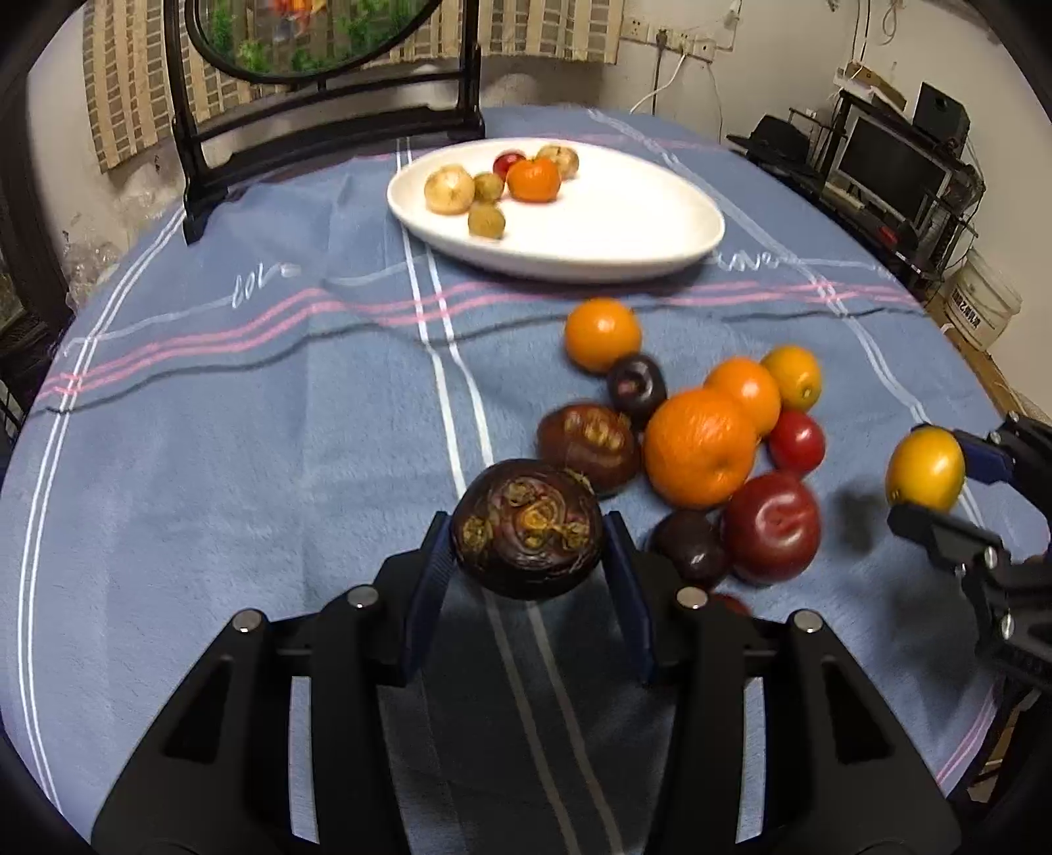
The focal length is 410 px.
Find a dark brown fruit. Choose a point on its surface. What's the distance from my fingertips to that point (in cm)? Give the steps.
Where the fingertips would meet: pixel (524, 522), depth ~ 13.1 cm
Dark brown fruit: pixel (527, 523), depth ~ 10.7 cm
Ahead = object depth - fingertip depth = 10.7 - 13.1 = -2.4 cm
Right of the fingertips ~ 0.1 cm
Down from the fingertips ~ -0.6 cm
Total distance = sqrt(ahead**2 + right**2 + down**2) = sqrt((-2.4)**2 + 0.1**2 + (-0.6)**2) = 2.5 cm
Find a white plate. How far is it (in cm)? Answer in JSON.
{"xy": [626, 221], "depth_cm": 28.9}
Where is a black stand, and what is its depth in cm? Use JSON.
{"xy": [396, 123], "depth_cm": 35.8}
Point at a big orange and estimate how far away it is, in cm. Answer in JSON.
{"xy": [699, 440], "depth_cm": 12.9}
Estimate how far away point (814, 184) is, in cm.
79.2
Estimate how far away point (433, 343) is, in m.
0.201
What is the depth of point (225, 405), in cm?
16.5
